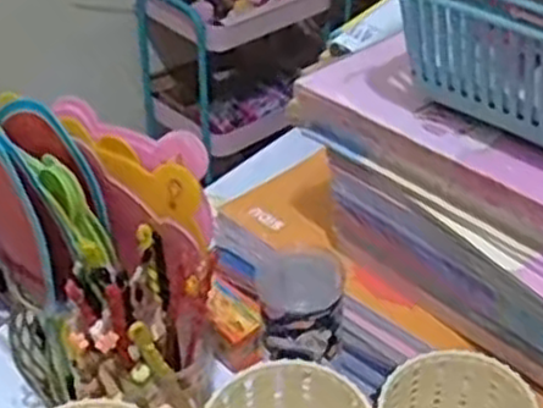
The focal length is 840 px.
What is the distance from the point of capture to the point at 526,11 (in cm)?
38.4

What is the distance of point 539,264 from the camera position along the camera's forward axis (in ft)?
1.409

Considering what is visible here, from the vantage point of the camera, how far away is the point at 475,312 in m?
0.488

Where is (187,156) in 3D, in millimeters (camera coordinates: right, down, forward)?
(-43, -25, 464)

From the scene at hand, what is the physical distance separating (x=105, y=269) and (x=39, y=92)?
1400mm

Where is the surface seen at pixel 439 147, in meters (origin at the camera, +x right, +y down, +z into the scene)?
(0.093, -0.031, 0.458)

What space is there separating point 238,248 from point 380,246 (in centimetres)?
11.2

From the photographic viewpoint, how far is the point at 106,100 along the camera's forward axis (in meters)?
1.917

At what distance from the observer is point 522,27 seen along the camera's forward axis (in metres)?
0.388

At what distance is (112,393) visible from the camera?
440 millimetres

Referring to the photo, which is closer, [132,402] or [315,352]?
[132,402]

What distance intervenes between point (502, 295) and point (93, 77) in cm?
151.8

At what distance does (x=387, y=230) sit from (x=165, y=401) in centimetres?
17.0

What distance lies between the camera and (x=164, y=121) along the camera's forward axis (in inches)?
82.06

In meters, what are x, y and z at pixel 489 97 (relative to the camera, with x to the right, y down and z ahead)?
(0.120, -0.059, 0.449)

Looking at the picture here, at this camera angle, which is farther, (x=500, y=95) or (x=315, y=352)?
(x=315, y=352)

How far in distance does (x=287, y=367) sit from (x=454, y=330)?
0.117 meters

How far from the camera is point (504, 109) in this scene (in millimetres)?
444

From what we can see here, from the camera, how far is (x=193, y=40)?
184.9 cm

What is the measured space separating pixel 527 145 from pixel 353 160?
115mm
